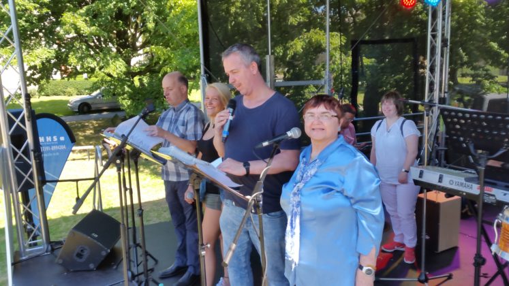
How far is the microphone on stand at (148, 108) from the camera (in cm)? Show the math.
Edges: (150, 98), (144, 118)
Physical size ≈ 12.0 cm
Size in the image = √((150 - 144)² + (118 - 98)²) = 21 px
Focal length ≈ 410 px
Depth = focal length · physical size / size in the image = 410 · 12.0 / 21 = 234.3 cm
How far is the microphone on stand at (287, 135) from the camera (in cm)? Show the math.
Edges: (255, 146), (301, 134)
Physical size ≈ 19.4 cm
Size in the image = √((301 - 255)² + (146 - 134)²) = 48 px
Depth = focal length · physical size / size in the image = 410 · 19.4 / 48 = 165.7 cm
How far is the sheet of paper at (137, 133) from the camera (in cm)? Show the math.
Edges: (121, 122), (157, 145)
Physical size ≈ 25.1 cm
Size in the image = √((157 - 121)² + (145 - 122)²) = 43 px
Depth = focal length · physical size / size in the image = 410 · 25.1 / 43 = 239.3 cm
